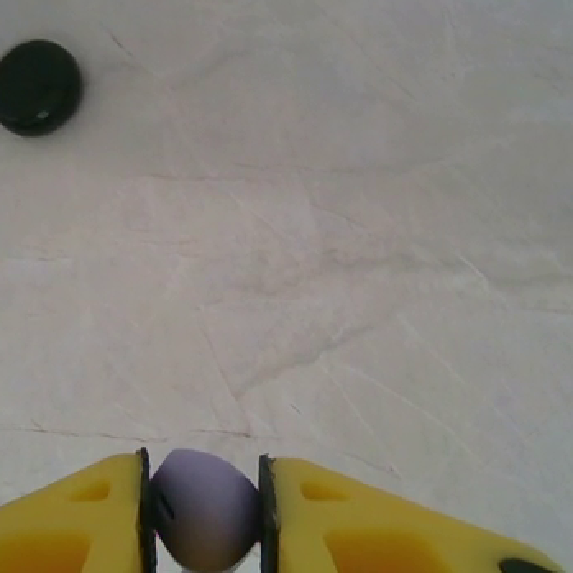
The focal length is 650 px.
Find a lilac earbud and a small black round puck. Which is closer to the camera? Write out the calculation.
Lilac earbud: at (207, 503), depth ≈ 8.3 cm
Small black round puck: at (35, 82), depth ≈ 31.5 cm
Compare the depths: 8.3 < 31.5
Closer: lilac earbud
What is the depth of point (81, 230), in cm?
31.1
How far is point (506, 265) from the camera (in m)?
0.254
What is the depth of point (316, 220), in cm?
28.0
